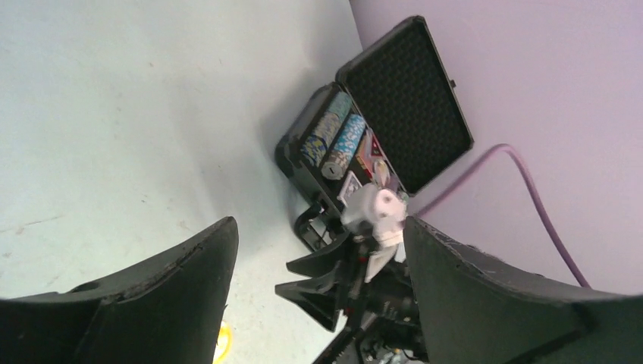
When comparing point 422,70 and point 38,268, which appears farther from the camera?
point 422,70

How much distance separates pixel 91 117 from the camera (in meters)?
0.316

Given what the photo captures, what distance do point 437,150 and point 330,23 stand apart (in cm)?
37.0

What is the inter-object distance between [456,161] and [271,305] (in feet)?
1.791

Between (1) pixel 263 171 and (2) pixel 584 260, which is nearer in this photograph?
(1) pixel 263 171

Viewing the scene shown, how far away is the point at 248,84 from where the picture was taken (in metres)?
0.492

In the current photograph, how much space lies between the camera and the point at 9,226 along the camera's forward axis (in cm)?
25.7

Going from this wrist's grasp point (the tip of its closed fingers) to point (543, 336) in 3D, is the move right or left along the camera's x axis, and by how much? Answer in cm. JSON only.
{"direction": "right", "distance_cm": 3.9}

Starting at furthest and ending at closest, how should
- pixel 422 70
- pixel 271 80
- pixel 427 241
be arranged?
pixel 422 70, pixel 271 80, pixel 427 241

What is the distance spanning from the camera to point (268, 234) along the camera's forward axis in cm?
47.0

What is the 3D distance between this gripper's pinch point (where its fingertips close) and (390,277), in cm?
18.8

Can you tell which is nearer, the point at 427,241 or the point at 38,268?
the point at 427,241

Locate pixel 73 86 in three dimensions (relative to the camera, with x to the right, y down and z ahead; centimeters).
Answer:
(-23.8, -9.3, 30.8)

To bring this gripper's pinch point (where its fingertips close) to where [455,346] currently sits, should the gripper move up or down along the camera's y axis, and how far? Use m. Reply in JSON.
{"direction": "down", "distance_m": 0.028}

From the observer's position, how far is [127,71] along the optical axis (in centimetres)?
35.0

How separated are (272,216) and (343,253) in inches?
6.70

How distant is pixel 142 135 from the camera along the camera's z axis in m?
0.352

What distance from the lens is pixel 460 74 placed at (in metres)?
0.767

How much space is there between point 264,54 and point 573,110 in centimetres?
62.9

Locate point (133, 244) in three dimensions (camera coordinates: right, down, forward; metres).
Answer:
(-0.191, 0.062, 0.326)

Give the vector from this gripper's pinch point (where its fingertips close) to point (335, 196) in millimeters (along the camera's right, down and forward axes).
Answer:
(21, 4, 377)

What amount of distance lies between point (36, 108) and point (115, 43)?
0.109 meters

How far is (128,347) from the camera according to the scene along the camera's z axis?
0.065 m

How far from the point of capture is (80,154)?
30.4 centimetres

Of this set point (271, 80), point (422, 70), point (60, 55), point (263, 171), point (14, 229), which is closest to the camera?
point (14, 229)

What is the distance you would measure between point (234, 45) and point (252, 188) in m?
0.215

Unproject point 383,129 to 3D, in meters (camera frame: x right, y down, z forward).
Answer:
(0.123, -0.111, 0.669)
